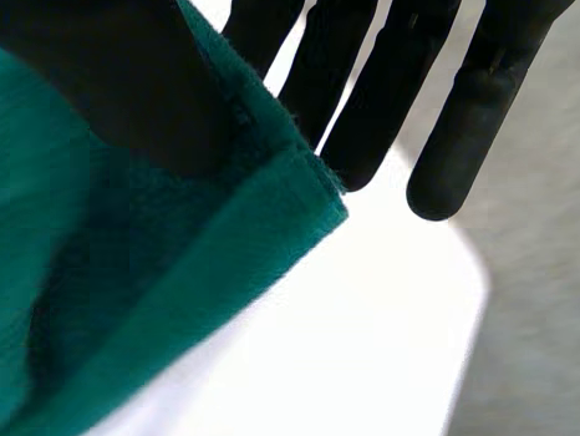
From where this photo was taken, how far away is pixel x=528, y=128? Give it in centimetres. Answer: It's roughly 63.2 cm from the lens.
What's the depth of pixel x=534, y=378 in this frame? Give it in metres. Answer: I'd estimate 0.782 m.
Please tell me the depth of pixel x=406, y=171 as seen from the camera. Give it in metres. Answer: Maybe 0.701 m.
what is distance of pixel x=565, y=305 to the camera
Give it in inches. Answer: I'd estimate 27.8 in.
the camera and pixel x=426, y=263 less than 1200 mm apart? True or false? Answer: True.
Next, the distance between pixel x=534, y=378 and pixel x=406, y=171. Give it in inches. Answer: It comes to 15.6 in.
